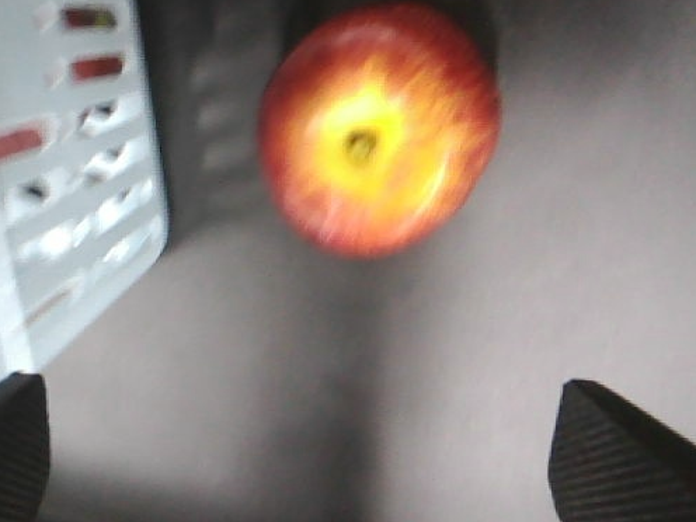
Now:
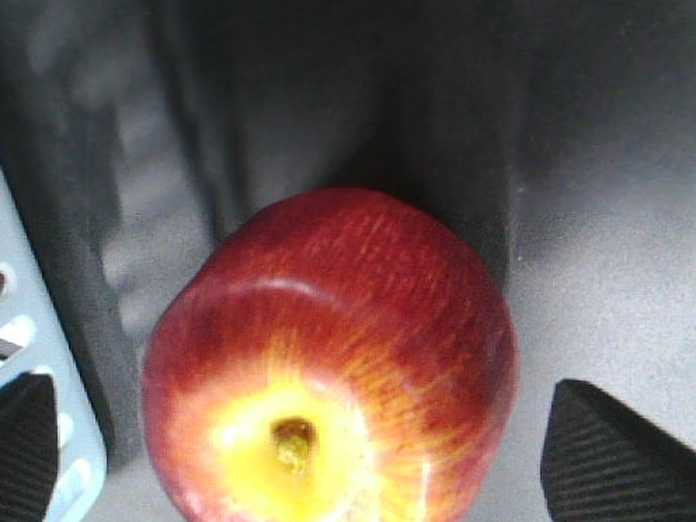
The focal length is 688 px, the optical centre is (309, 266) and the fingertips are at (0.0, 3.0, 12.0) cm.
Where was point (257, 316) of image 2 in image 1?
[359, 47]
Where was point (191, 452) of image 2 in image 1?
[301, 135]
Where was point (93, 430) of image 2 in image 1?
[164, 203]
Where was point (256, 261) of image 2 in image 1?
[356, 20]
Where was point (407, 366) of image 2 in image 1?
[449, 80]
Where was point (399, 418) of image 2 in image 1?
[440, 110]
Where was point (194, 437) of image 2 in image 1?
[305, 124]
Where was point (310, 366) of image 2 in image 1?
[390, 77]
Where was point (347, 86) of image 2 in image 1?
out of view
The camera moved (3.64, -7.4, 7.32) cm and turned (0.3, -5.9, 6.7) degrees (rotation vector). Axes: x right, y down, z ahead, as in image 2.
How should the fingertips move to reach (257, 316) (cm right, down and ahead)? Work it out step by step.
In image 1: (359, 47)
Lens distortion: small
Without the rotation = (359, 47) rotated by (-0.3, 5.9, -6.7) degrees = (405, 40)
Shift in y = 40 - 316 = -276 px
Pixels from centre = 40 - 266 = -226 px
Depth = (focal length * move down - pixels from centre * move ahead) / shift = (688 * (-7.4) - (-226) * 7.32) / (-276) = (-5091.2 - (-1654.32)) / (-276) = -3436.88 / (-276) = 12.5 cm
Right of the camera = (x - centre x) * depth / focal length = (257 - 309) * 12.5 / 688 = -0.9 cm
Down from the camera = (y - centre y) * depth / focal length = (316 - 266) * 12.5 / 688 = 0.9 cm
From the fingertips = (right, down, depth) - fingertips = (-0.9, 0.9, 12.5) - (0.0, 3.0, 12.0) = (-0.9, -2.1, 0.5) cm
Would closing now pinch that exact spot? maybe
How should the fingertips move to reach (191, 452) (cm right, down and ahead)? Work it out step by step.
In image 1: (301, 135)
Lens distortion: small
Without the rotation = (301, 135) rotated by (-0.3, 5.9, -6.7) degrees = (357, 136)
Shift in y = 136 - 452 = -316 px
Pixels from centre = 136 - 266 = -130 px
Depth = (focal length * move down - pixels from centre * move ahead) / shift = (688 * (-7.4) - (-130) * 7.32) / (-316) = (-5091.2 - (-951.6)) / (-316) = -4139.6 / (-316) = 13.1 cm
Right of the camera = (x - centre x) * depth / focal length = (191 - 309) * 13.1 / 688 = -2.2 cm
Down from the camera = (y - centre y) * depth / focal length = (452 - 266) * 13.1 / 688 = 3.5 cm
From the fingertips = (right, down, depth) - fingertips = (-2.2, 3.5, 13.1) - (0.0, 3.0, 12.0) = (-2.2, 0.5, 1.1) cm
Would closing now pinch that exact spot? maybe
